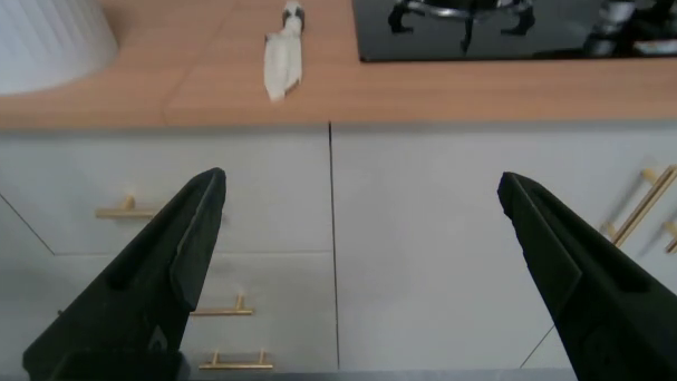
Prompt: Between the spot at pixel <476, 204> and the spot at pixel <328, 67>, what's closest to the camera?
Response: The spot at pixel <328, 67>.

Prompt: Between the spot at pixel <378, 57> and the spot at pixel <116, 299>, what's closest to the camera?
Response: The spot at pixel <116, 299>.

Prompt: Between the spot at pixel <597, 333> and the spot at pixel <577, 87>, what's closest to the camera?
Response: The spot at pixel <597, 333>.

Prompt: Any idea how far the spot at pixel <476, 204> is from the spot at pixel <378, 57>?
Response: About 201 millimetres.

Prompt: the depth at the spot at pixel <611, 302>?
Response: About 72 millimetres.

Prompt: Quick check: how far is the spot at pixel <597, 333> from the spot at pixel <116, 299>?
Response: About 99 millimetres.

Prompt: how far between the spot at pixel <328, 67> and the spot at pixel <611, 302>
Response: About 323 millimetres.

